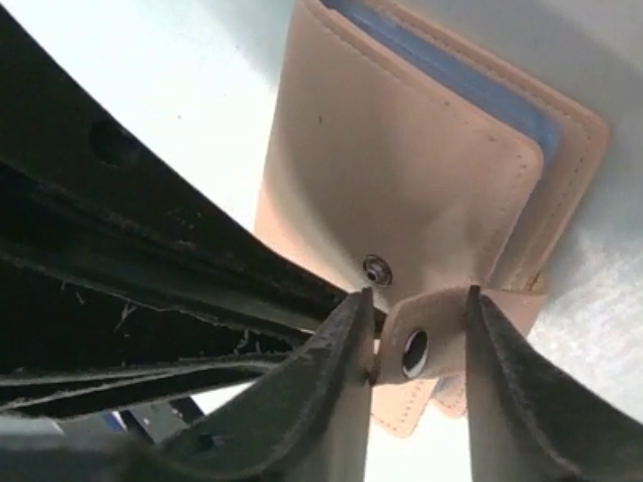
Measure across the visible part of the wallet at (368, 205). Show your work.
True size ≈ 7.3 cm
Edge pixels: (265, 162), (539, 277)
Size in the image = √((539 - 265)² + (277 - 162)²) = 297 px
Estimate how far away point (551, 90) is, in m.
0.146
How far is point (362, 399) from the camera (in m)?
0.118
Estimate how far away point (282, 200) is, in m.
0.174
